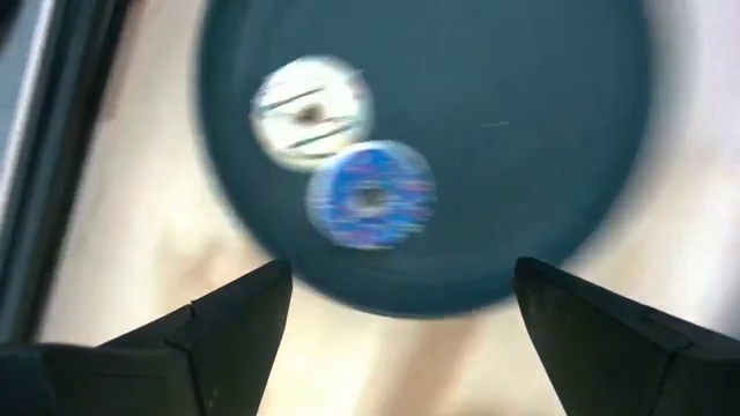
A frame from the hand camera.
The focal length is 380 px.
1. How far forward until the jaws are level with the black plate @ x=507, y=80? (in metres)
0.073 metres.
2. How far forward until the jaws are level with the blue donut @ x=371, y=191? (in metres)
0.046 metres.
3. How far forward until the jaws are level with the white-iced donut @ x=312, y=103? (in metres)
0.058 metres.
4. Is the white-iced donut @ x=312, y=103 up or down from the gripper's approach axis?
Up.
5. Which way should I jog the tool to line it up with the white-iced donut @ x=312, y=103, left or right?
Left.
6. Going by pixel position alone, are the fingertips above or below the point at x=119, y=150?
Below.
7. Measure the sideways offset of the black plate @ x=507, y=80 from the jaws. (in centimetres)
Right: 4.7 centimetres.
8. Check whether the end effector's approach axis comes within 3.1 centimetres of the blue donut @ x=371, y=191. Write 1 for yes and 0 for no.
1
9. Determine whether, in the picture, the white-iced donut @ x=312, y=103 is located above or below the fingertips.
Above.
